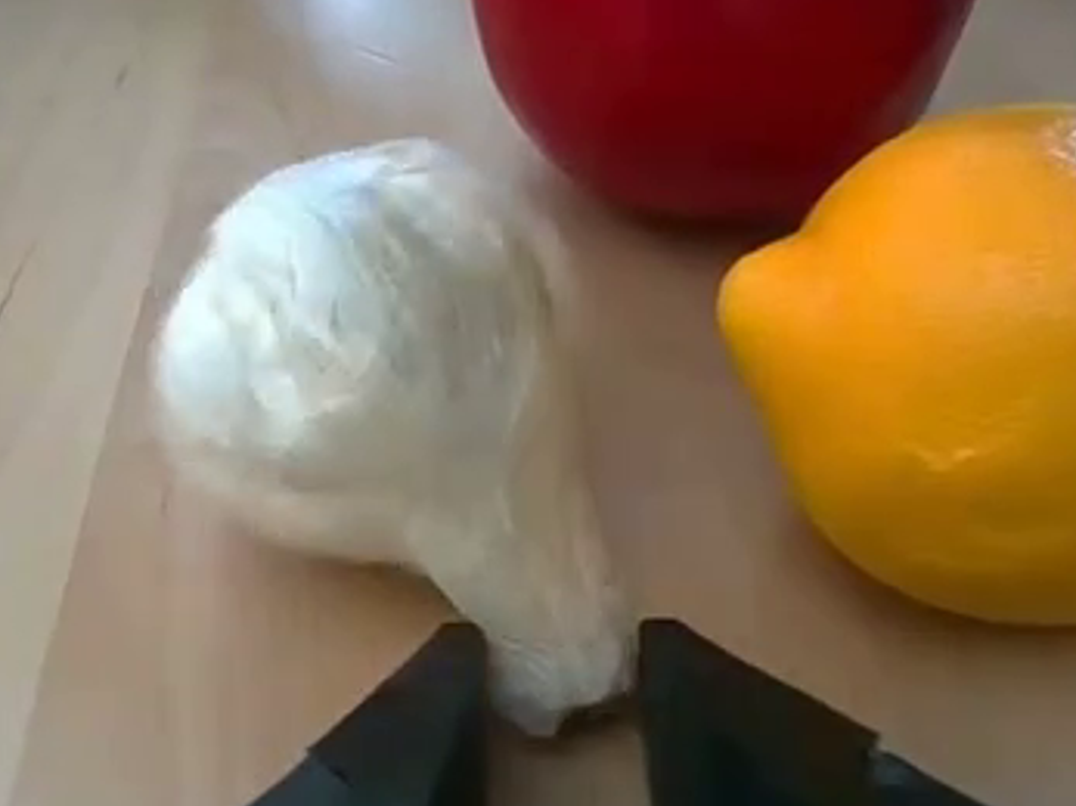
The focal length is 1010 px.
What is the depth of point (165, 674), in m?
0.104
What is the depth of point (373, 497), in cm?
9.6
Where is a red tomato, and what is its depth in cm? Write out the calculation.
Pixel: (711, 66)
Edges: (494, 80), (938, 80)
Size in the image = 938 - 494 = 444 px
True size ≈ 6.0 cm
Depth = focal length · true size / size in the image = 1010 · 6.0 / 444 = 13.6 cm
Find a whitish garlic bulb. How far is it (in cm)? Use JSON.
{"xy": [367, 404], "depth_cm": 9.1}
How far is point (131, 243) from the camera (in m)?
0.149
